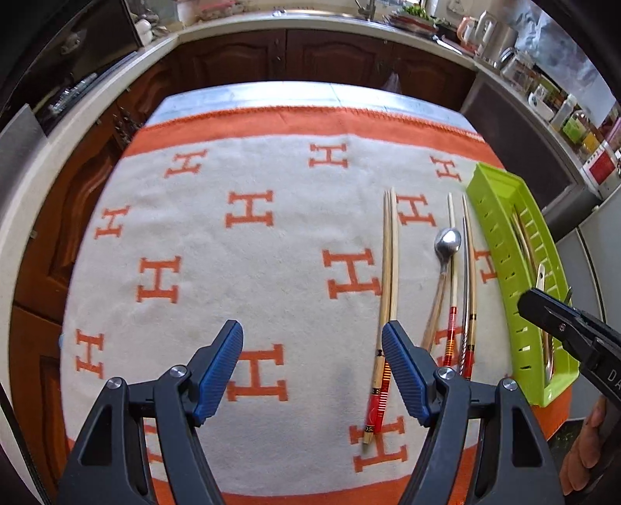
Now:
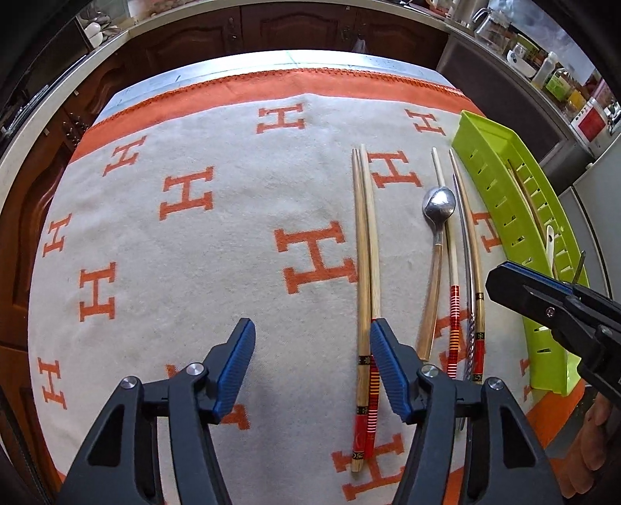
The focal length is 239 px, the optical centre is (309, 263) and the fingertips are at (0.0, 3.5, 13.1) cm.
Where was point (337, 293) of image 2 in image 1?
[365, 302]
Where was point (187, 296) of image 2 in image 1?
[248, 292]
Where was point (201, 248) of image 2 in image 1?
[262, 256]
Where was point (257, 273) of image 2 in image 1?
[307, 281]
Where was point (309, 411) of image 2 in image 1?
[336, 390]
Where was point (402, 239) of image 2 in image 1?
[416, 266]
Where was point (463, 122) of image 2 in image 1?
[477, 173]
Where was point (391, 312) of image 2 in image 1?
[404, 321]
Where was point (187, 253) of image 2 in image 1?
[250, 258]
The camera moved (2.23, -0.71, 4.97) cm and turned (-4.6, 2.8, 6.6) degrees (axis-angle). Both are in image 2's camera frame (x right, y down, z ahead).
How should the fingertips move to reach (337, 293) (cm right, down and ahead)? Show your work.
In image 1: (365, 302)
Lens distortion: too large to triangulate
Depth ≈ 14.7 cm
Right of the camera = (x - centre x) * depth / focal length = (337 - 309) * 14.7 / 239 = 1.7 cm
Down from the camera = (y - centre y) * depth / focal length = (293 - 263) * 14.7 / 239 = 1.8 cm
Offset = (right, down, depth) - fingertips = (1.7, 1.8, 14.7) - (0.0, 3.5, 13.1) = (1.7, -1.7, 1.6) cm
Between the fingers? no
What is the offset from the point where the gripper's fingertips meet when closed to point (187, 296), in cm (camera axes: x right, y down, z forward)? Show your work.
In image 1: (248, 292)
Lens distortion: too large to triangulate
Depth ≈ 13.8 cm
Right of the camera ≈ -7.8 cm
Down from the camera ≈ 2.1 cm
Offset = (right, down, depth) - fingertips = (-7.8, 2.1, 13.8) - (0.0, 3.5, 13.1) = (-7.8, -1.4, 0.7) cm
Between the fingers? no
